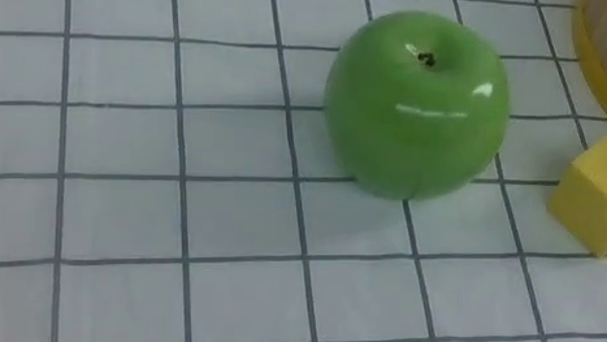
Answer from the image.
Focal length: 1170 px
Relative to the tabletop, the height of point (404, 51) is 7 cm.
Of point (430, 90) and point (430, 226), point (430, 226) is lower.
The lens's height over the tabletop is 41 cm.
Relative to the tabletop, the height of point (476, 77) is 7 cm.
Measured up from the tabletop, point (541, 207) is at 0 cm.
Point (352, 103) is 5 cm above the tabletop.
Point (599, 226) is 2 cm above the tabletop.
